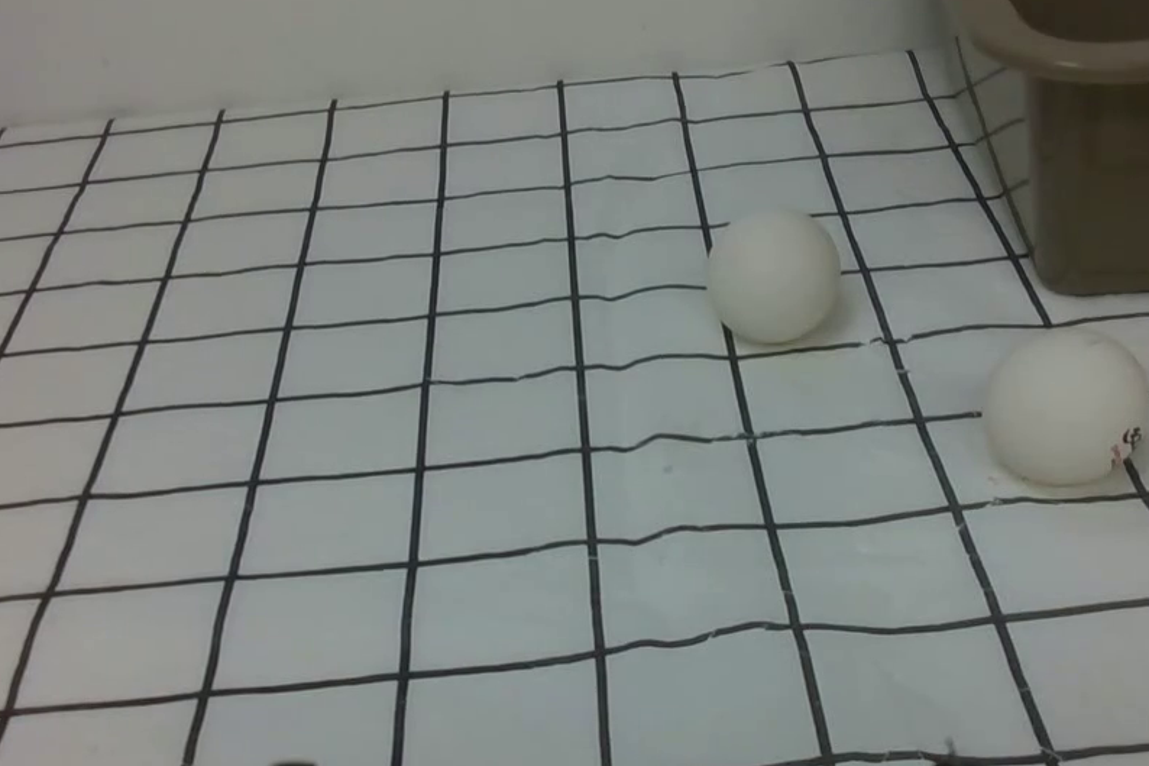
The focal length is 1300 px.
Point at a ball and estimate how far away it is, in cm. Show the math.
Pixel: (774, 267)
Edge pixels: (774, 210), (774, 343)
Size in the image = 343 − 210 = 133 px
True size ≈ 3.9 cm
Depth = focal length × true size / size in the image = 1300 × 3.9 / 133 = 38.1 cm
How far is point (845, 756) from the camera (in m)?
0.287
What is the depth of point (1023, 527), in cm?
33.6
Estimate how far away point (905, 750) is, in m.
0.287
